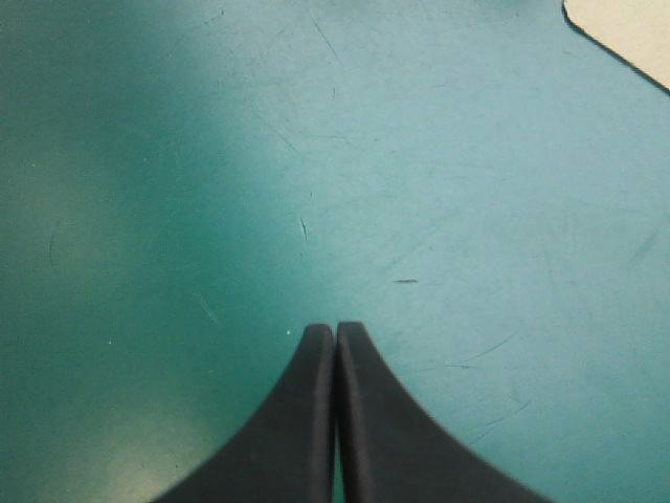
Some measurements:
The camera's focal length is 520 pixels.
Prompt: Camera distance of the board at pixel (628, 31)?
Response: Its depth is about 24.7 centimeters.

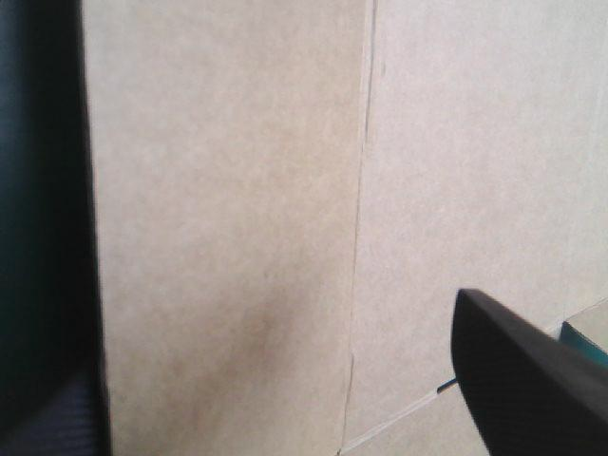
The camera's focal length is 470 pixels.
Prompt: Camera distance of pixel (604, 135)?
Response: Its depth is about 28.3 centimeters.

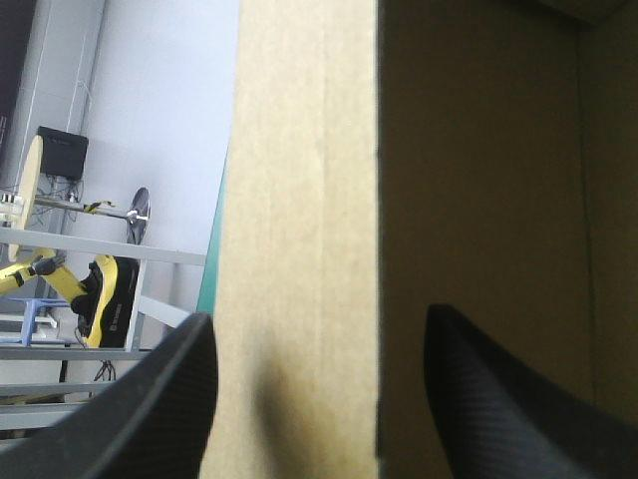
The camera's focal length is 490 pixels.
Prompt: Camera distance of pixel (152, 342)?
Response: Its depth is about 277.0 centimeters.

